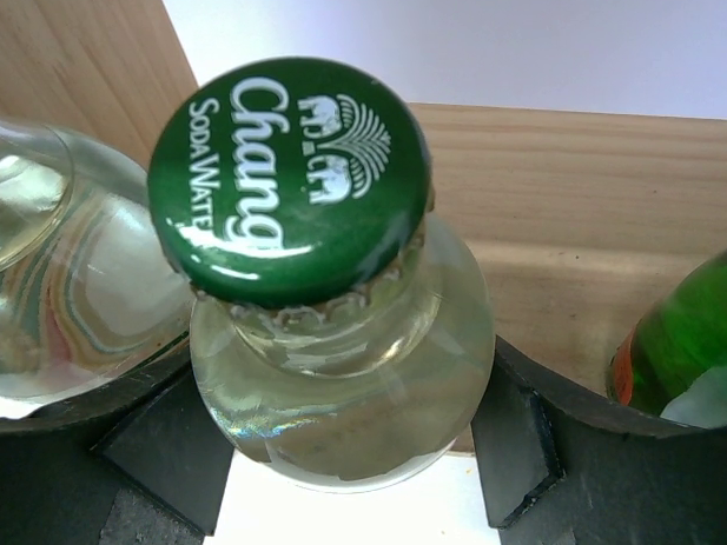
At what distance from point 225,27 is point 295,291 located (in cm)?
25.1

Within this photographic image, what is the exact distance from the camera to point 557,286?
0.724 feet

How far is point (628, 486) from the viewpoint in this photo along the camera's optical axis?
0.164ft

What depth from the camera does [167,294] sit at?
118 millimetres

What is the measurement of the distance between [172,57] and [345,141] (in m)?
0.24

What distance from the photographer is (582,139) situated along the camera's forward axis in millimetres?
264

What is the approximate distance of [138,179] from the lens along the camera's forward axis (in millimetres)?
113

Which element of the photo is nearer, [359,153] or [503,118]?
[359,153]

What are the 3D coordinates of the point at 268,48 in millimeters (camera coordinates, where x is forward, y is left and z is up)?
(268, 55, 130)

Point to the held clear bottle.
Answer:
(339, 379)

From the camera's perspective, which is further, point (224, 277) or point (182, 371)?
point (182, 371)

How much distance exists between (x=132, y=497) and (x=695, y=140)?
317 millimetres

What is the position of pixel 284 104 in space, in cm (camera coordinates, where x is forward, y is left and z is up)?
(6.5, 1.1, 2.4)

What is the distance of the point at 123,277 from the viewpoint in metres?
0.11

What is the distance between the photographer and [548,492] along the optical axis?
6.8 centimetres

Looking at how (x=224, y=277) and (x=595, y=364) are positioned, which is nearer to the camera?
(x=224, y=277)

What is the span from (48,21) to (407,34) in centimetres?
16.5

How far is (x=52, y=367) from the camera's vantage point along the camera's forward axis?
10.5 centimetres
